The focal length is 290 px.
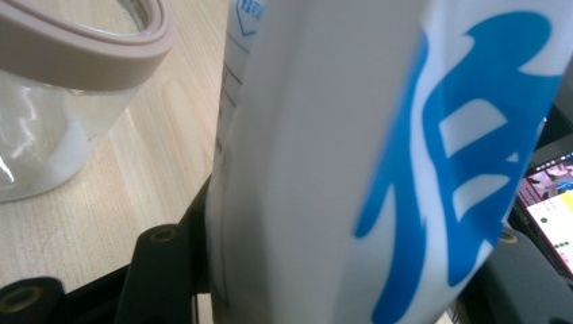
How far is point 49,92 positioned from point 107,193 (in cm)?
8.6

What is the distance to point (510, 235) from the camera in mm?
72

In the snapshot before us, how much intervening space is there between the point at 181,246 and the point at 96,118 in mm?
64

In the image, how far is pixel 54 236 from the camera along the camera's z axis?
0.127 meters

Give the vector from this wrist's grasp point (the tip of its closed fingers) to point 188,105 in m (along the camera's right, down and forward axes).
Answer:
(-0.088, -0.052, 0.128)

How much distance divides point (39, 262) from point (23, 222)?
0.019 m

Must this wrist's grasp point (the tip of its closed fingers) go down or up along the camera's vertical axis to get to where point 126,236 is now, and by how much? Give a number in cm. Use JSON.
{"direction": "down", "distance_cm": 3.2}

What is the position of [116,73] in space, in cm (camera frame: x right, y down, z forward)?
(-5.0, -2.6, 8.7)

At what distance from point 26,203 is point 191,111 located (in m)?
0.132

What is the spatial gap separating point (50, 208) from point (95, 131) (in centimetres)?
4.9

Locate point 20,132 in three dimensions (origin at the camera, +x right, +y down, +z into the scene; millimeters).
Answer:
(-84, -9, 92)

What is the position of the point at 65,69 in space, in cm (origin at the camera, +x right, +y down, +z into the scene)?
(-5.7, -2.4, 7.6)

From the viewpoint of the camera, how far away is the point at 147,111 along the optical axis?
205mm

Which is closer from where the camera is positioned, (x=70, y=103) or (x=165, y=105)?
(x=70, y=103)

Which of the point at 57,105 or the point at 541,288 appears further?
the point at 57,105

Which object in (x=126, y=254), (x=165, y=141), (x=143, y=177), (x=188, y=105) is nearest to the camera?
(x=126, y=254)

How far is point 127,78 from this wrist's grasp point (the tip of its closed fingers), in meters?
0.070

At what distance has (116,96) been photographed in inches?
3.89

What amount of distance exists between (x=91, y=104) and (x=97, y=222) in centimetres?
7.4

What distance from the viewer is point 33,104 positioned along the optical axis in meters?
0.084

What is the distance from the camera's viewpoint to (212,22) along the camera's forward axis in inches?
13.93

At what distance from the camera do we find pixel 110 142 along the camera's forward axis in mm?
171

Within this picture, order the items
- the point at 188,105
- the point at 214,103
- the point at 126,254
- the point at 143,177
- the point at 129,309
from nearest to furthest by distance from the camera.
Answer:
1. the point at 129,309
2. the point at 126,254
3. the point at 143,177
4. the point at 188,105
5. the point at 214,103

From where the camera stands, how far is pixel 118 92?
0.096 metres

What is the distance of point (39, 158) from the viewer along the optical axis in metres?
0.108

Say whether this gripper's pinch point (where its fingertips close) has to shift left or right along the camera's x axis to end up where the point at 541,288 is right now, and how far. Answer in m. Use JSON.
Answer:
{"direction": "right", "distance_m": 0.041}
